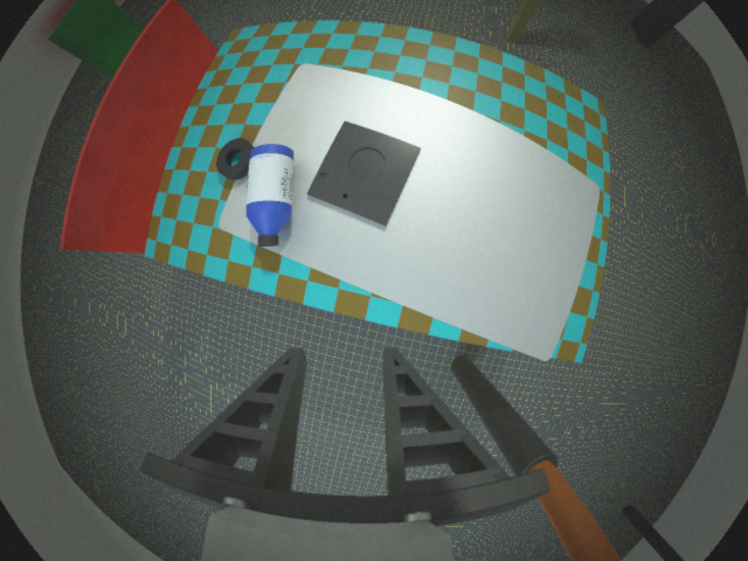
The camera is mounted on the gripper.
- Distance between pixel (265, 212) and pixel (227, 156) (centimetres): 16.3
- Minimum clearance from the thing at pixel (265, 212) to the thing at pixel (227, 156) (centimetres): 1.5
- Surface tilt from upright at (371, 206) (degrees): 90
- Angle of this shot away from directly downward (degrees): 4
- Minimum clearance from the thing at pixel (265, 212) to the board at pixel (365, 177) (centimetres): 2.2
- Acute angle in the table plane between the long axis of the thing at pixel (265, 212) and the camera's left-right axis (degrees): 89
